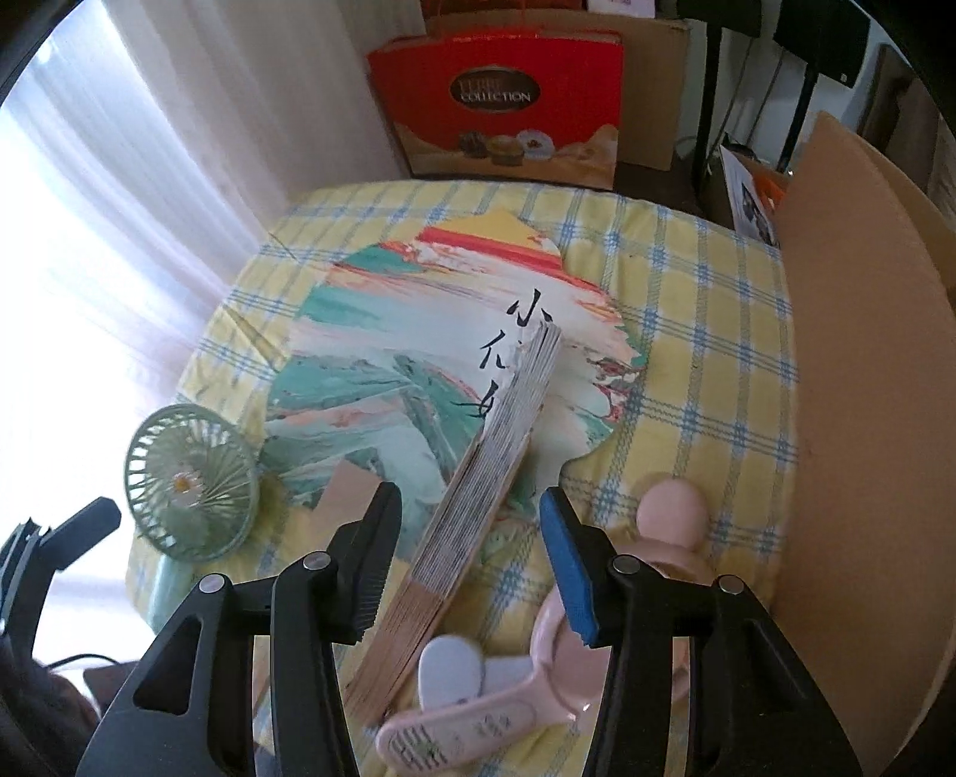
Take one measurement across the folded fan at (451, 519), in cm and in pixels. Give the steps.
True span ≈ 2.2 cm
Opposite edges: (435, 511), (483, 536)
Span in pixels = √((483 − 435)² + (536 − 511)²) = 54 px
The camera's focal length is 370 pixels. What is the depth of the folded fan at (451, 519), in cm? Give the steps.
Depth = focal length × true span / span in pixels = 370 × 2.2 / 54 = 15.1 cm
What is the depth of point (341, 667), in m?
0.131
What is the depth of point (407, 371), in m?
0.180
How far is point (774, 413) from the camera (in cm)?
14.1
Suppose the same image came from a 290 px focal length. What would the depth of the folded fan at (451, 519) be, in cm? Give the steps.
Depth = focal length × true span / span in pixels = 290 × 2.2 / 54 = 11.8 cm
